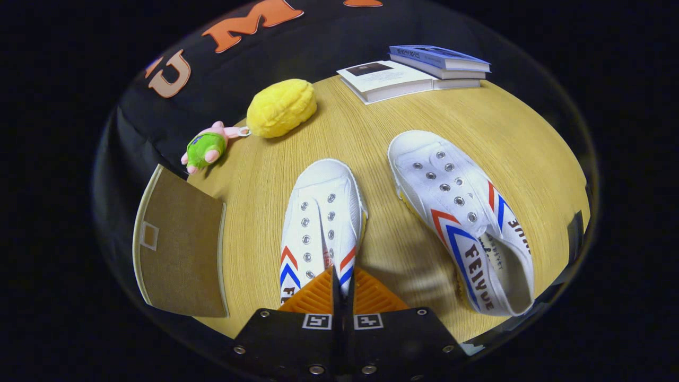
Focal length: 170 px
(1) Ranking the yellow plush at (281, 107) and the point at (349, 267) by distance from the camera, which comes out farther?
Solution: the yellow plush at (281, 107)
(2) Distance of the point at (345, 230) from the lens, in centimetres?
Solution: 13.6 centimetres
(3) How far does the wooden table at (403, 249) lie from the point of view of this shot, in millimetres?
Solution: 160 millimetres
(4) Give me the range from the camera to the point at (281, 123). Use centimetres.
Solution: 27.4 centimetres
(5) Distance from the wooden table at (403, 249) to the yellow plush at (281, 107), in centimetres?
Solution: 30.8 centimetres
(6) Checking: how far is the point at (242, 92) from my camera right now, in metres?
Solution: 0.488 metres
